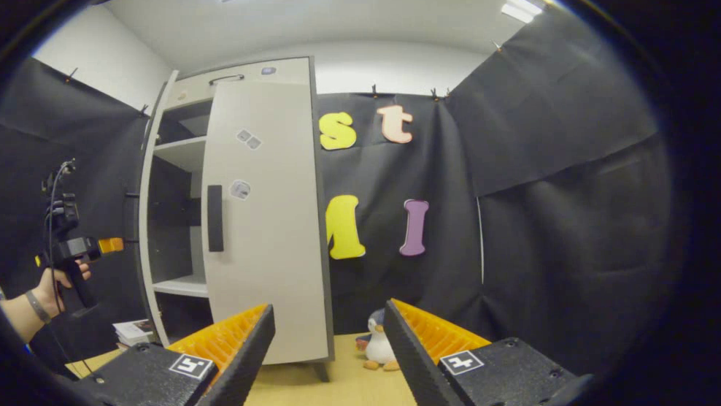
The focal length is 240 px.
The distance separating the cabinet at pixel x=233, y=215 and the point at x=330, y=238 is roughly 58.8 centimeters.
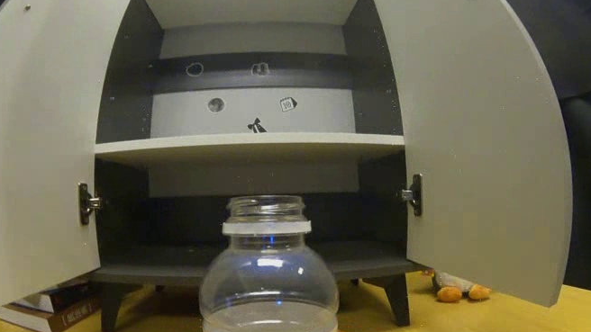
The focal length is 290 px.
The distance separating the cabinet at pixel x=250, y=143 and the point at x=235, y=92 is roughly 32.8 centimeters.
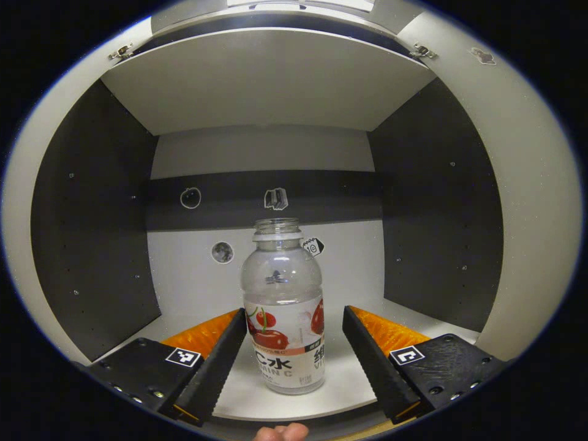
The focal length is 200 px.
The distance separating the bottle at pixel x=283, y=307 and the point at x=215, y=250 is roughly 23.5 centimeters.
